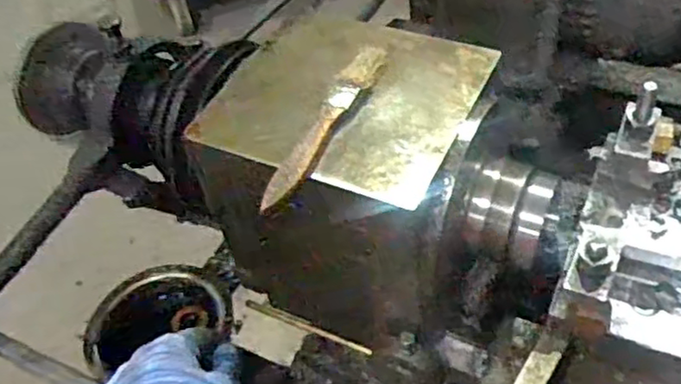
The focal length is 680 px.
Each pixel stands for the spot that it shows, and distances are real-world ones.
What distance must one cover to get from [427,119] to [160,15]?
206.1 cm

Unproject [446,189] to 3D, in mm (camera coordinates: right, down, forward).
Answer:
(66, -2, 417)

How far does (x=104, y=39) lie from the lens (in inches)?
21.81

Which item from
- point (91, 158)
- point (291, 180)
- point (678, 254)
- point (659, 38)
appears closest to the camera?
point (291, 180)

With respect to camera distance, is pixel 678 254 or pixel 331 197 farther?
pixel 678 254

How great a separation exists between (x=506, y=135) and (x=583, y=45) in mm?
116

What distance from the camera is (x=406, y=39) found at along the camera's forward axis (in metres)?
0.489

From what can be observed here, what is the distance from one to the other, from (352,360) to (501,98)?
296 mm

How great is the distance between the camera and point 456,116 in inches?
17.18

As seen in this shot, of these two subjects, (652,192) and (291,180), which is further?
(652,192)

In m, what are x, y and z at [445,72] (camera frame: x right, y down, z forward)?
(0.073, -0.082, 0.463)

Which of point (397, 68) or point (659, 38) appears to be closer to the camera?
point (397, 68)

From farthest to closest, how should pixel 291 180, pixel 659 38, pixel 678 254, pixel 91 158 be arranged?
1. pixel 659 38
2. pixel 91 158
3. pixel 678 254
4. pixel 291 180

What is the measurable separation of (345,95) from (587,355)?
0.774 feet

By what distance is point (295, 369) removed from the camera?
67.9 centimetres

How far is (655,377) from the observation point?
17.50 inches

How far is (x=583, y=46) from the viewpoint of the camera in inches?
25.58

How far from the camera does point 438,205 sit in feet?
1.356

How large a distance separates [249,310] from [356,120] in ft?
0.984

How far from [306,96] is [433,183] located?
12.2cm

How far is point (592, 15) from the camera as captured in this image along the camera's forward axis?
0.630 meters

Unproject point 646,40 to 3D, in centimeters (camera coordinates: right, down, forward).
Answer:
(29.6, -14.7, 63.5)

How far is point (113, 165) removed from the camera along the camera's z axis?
0.567 meters
